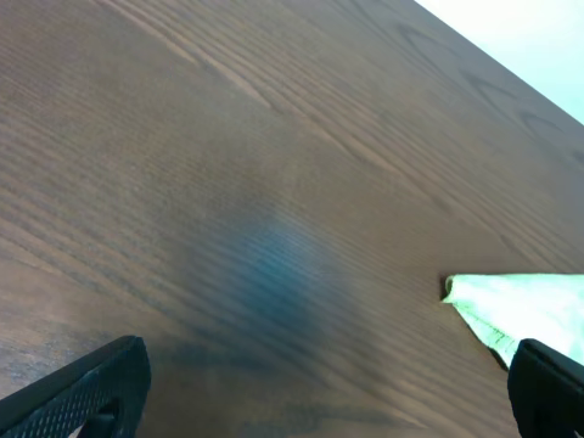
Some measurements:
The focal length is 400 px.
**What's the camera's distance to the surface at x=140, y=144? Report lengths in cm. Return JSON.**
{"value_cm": 24.9}

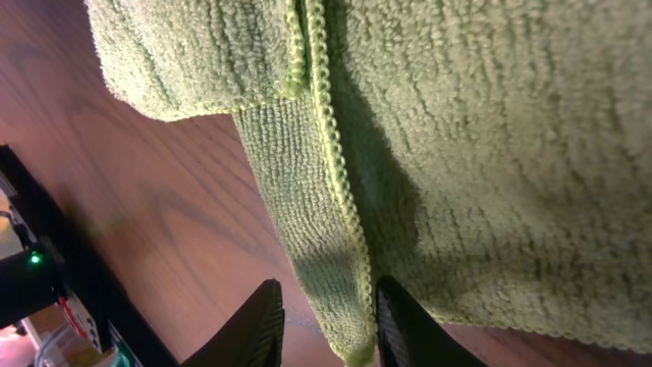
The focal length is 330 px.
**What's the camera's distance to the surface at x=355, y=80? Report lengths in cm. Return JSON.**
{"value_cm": 7.6}

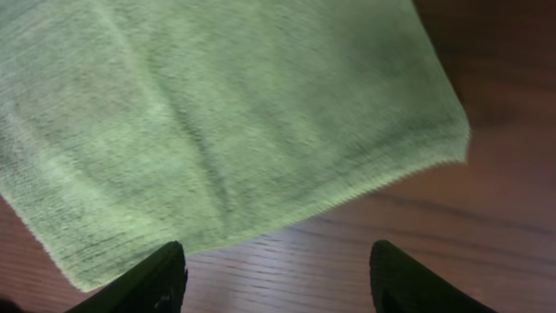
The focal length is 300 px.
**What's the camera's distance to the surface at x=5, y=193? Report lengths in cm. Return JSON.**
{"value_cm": 21.6}

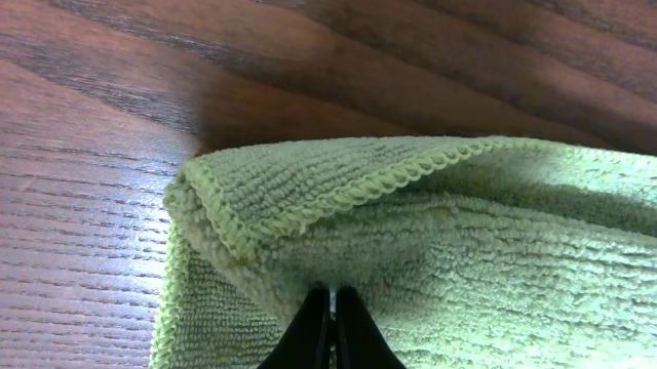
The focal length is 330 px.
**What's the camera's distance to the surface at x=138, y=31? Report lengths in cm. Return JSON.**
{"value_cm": 7.3}

